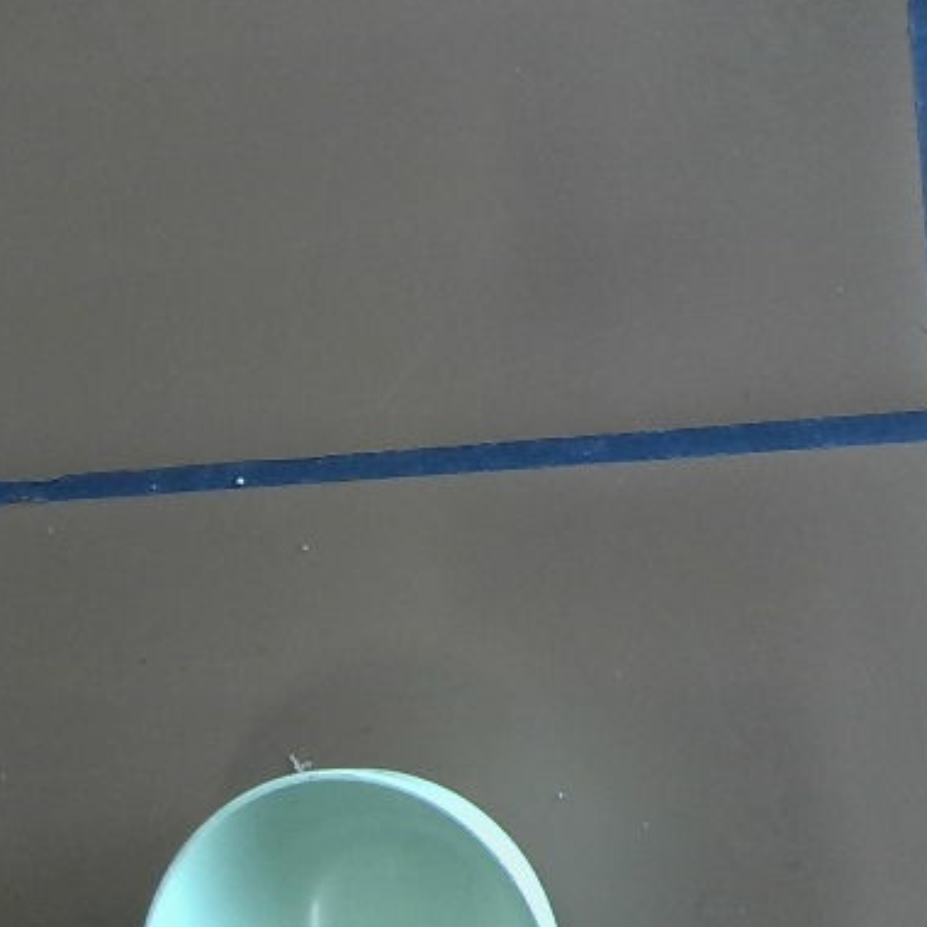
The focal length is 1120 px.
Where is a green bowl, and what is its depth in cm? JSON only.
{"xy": [332, 881], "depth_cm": 38.1}
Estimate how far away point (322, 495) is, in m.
0.406
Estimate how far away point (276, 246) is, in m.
0.416
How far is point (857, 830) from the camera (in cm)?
36.1
